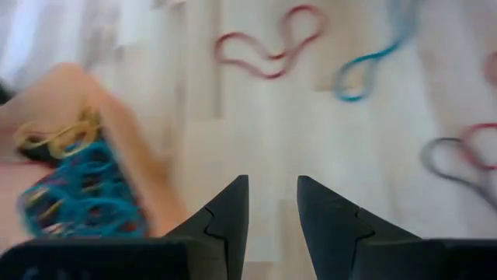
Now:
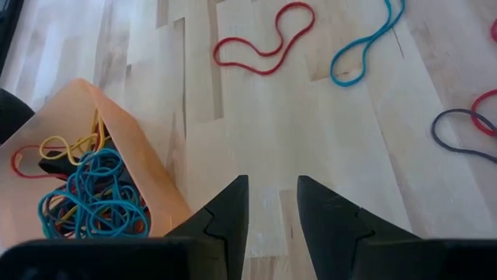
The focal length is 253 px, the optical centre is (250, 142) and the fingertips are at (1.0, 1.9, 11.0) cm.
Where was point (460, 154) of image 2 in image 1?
[449, 181]
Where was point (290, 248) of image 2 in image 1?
[285, 255]
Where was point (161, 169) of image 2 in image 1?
[154, 165]
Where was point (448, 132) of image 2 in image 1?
[441, 159]
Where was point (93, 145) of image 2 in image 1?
[81, 133]
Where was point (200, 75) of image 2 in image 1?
[200, 68]
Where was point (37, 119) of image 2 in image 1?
[18, 102]
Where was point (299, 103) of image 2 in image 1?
[301, 113]
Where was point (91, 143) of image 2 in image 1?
[78, 131]
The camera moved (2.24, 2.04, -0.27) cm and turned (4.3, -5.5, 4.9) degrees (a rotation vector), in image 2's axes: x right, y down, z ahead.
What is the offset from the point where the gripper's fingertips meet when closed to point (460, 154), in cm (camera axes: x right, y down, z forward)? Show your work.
Match in image 1: (449, 181)
Lens distortion: small
Without the rotation = (449, 181) rotated by (-4.3, 5.5, -4.9) degrees = (498, 185)
Disparity in x = 498 − 460 = 38 px
Pixels from centre = 498 − 250 = 248 px
Depth = (focal length × move right − pixels from centre × move ahead) ÷ disparity = (253 × 2.24 − 248 × (-0.27)) ÷ 38 = (566.72 − (-66.96)) ÷ 38 = 633.68 ÷ 38 = 16.7 cm
Right of the camera ≈ 14.1 cm
Down from the camera ≈ 0.8 cm
From the fingertips = (right, down, depth) − fingertips = (14.1, 0.8, 16.7) − (1.0, 1.9, 11.0) = (13.1, -1.1, 5.7) cm
Between the fingers? no
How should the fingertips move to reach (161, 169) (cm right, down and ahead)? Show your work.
Match in image 1: (154, 165)
Lens distortion: small
Without the rotation = (154, 165) rotated by (-4.3, 5.5, -4.9) degrees = (183, 190)
Disparity in x = 183 − 161 = 22 px
Pixels from centre = 183 − 250 = -67 px
Depth = (focal length × move right − pixels from centre × move ahead) ÷ disparity = (253 × 2.24 − (-67) × (-0.27)) ÷ 22 = (566.72 − 18.09) ÷ 22 = 548.63 ÷ 22 = 24.9 cm
Right of the camera = (x − centre x) × depth ÷ focal length = (161 − 250) × 24.9 ÷ 253 = -8.8 cm
Down from the camera = (y − centre y) × depth ÷ focal length = (169 − 142) × 24.9 ÷ 253 = 2.7 cm
From the fingertips = (right, down, depth) − fingertips = (-8.8, 2.7, 24.9) − (1.0, 1.9, 11.0) = (-9.8, 0.8, 13.9) cm
Between the fingers? no
